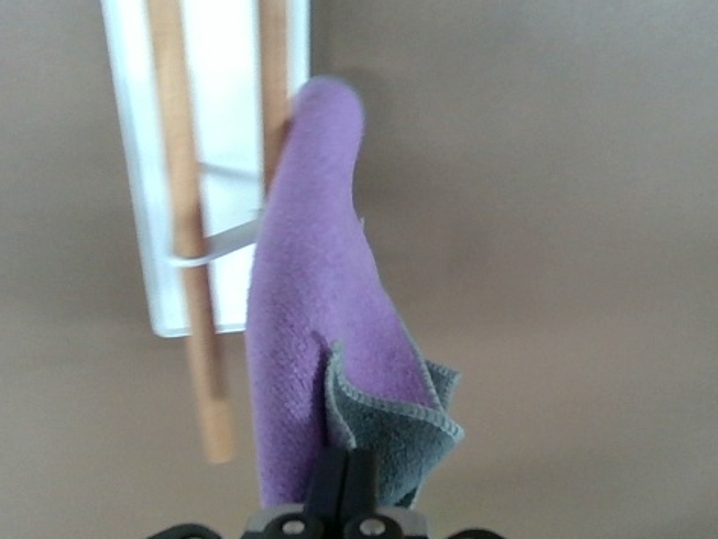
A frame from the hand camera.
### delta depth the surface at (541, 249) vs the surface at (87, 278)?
Compared with the surface at (87, 278), the surface at (541, 249) is farther from the lens by 70 millimetres.

